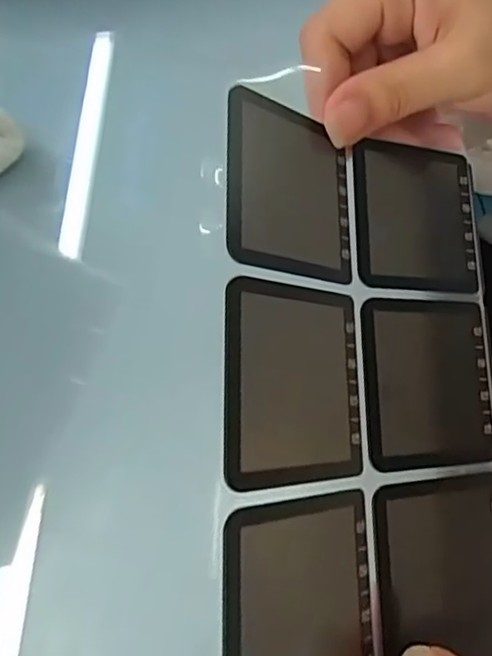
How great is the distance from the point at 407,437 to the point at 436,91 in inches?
5.69

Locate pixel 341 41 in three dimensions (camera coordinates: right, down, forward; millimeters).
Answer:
(35, -103, 198)

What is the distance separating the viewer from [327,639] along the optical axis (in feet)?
0.61

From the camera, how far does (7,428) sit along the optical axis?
60.7cm

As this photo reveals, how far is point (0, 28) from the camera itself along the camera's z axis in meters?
0.41

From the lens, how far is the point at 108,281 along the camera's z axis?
638 millimetres

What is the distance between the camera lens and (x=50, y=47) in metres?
0.42

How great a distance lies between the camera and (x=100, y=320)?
2.105 ft

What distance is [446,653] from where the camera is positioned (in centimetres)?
16.6

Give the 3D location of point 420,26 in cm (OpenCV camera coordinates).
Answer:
(6.4, -11.1, 19.7)

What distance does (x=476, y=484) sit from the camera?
0.20 metres

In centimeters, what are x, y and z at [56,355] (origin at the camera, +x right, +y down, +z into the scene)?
(-16.6, 1.8, 62.4)

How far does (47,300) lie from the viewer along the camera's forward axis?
0.61 m

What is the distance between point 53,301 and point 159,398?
14.3 centimetres
